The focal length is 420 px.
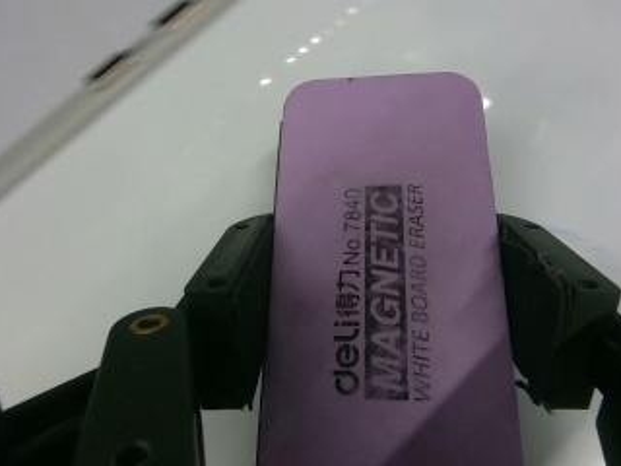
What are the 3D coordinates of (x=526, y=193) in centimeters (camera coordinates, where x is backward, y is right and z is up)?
(-11.6, 6.2, 1.1)

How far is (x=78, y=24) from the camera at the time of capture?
0.199m

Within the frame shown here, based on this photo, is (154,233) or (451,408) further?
(154,233)

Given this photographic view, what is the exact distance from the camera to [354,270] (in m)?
0.081

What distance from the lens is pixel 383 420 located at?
71mm

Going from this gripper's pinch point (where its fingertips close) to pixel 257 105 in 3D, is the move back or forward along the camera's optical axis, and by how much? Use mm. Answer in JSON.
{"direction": "forward", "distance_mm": 37}

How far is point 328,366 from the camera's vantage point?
7.6 centimetres

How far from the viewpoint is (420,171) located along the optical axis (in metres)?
0.086

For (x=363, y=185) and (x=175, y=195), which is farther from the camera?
(x=175, y=195)

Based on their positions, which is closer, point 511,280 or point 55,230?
point 511,280

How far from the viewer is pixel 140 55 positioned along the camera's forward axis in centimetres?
16.6

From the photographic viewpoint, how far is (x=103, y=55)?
0.616ft

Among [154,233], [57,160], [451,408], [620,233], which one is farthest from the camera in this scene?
[57,160]

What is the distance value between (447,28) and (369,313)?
0.113 m

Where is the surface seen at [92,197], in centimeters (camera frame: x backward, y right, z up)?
(-15.2, -7.6, 1.3)

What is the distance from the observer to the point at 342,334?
0.077 metres

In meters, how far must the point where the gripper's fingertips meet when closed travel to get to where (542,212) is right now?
0.048

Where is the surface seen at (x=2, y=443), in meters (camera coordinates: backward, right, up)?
(-0.056, -0.039, -0.027)

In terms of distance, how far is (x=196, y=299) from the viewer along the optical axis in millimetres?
68

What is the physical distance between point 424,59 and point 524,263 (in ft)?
0.306

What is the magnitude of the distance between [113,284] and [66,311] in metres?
0.017

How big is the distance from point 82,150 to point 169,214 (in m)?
0.048

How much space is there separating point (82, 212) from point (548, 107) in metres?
0.157

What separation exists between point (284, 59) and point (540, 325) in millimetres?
125

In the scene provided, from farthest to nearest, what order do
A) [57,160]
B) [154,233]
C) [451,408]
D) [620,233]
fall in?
1. [57,160]
2. [154,233]
3. [620,233]
4. [451,408]

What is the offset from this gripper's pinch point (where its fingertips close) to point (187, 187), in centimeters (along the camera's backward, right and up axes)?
(-3.2, -6.0, 2.2)

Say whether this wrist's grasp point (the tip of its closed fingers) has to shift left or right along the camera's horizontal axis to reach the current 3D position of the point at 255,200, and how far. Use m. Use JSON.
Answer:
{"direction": "left", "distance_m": 0.036}
